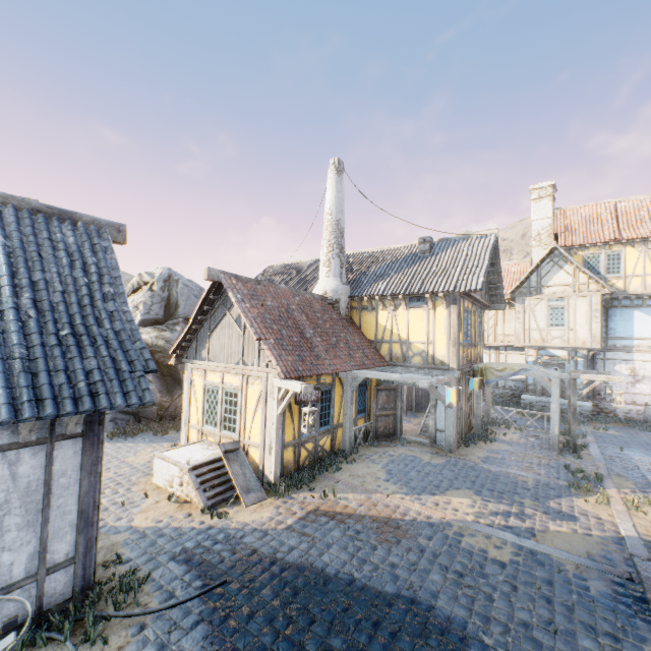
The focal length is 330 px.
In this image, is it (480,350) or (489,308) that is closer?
(480,350)

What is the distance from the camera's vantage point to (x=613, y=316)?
723 inches

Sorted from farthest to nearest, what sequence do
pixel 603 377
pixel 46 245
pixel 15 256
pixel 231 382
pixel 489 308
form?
pixel 489 308
pixel 603 377
pixel 231 382
pixel 46 245
pixel 15 256

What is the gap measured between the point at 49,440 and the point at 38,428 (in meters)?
0.22

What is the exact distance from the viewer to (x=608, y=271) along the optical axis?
18172mm

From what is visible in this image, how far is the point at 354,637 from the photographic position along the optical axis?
4.35m

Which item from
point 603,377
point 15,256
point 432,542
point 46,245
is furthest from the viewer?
point 603,377

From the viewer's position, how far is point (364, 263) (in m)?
16.5

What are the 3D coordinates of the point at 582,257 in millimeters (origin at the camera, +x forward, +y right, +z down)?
(18859, 14881, -3919)

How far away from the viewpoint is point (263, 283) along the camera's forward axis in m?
11.0

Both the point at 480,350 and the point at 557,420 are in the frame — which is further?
the point at 480,350

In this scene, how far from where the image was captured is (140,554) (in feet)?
19.1

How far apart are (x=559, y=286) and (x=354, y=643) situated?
21.2 m

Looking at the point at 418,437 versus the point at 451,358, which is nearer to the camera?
the point at 451,358

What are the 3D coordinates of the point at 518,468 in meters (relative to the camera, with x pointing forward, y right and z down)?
(10.55, 6.25, 4.63)

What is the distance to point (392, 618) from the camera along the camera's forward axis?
4.65 metres

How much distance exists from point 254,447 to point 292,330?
361 centimetres

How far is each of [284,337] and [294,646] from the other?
6.69 metres

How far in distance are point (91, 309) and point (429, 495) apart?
8.56 metres

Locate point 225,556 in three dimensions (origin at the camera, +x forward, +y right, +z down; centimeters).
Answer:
(584, -180, 415)

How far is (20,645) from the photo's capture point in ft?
12.9

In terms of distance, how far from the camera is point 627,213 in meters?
18.9

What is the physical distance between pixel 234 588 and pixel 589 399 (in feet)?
70.6
